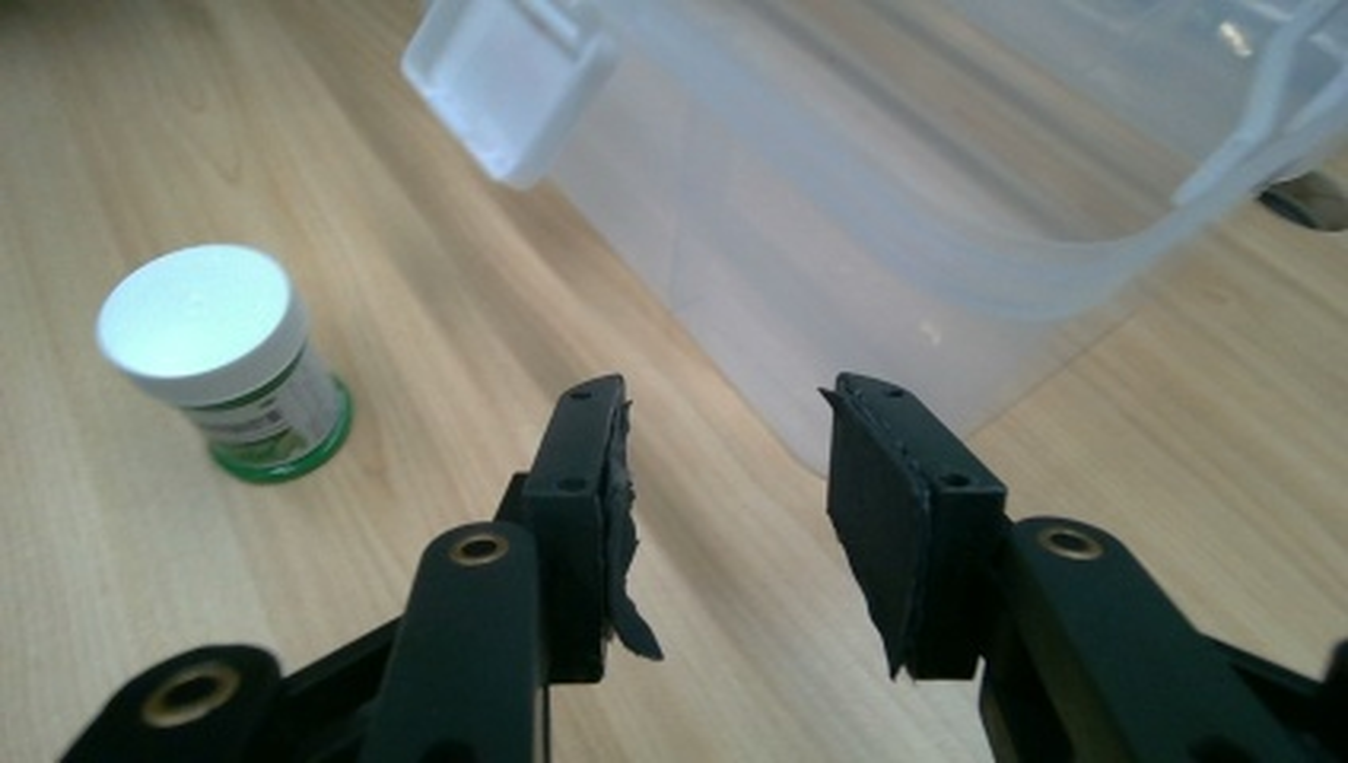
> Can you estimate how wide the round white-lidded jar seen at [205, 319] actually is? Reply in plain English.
Around 3.6 cm, I'd say.
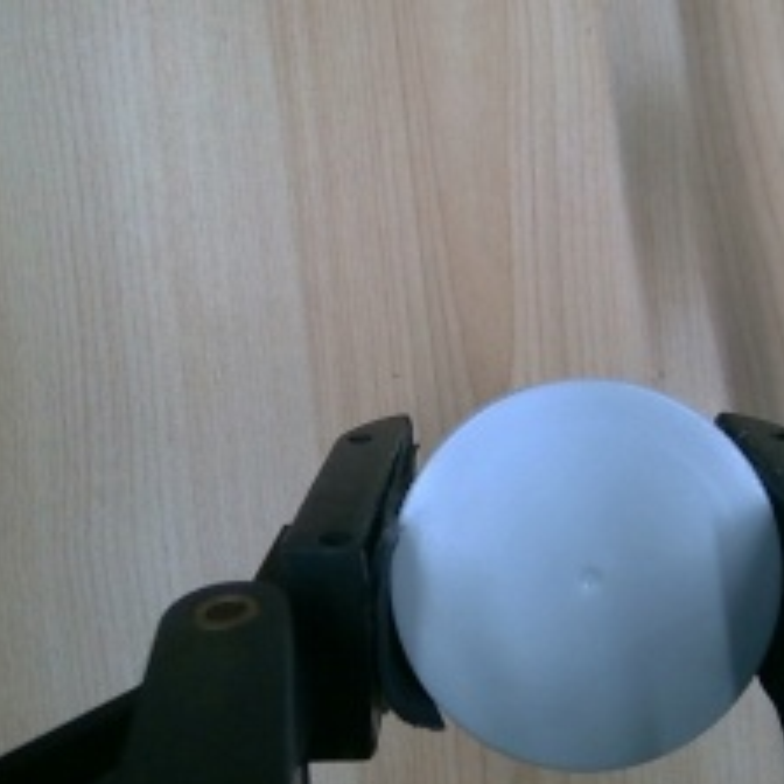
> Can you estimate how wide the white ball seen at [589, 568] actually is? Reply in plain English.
Around 4.0 cm, I'd say.
